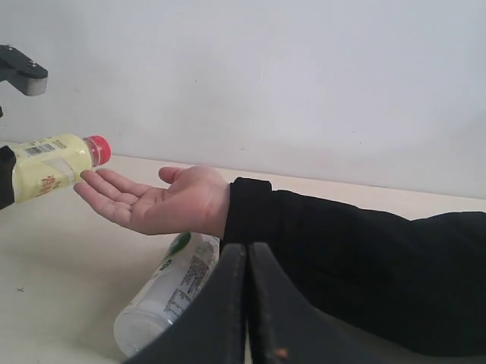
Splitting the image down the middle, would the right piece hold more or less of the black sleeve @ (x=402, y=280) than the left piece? More
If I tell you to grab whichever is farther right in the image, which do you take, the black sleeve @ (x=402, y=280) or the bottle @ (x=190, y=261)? The black sleeve
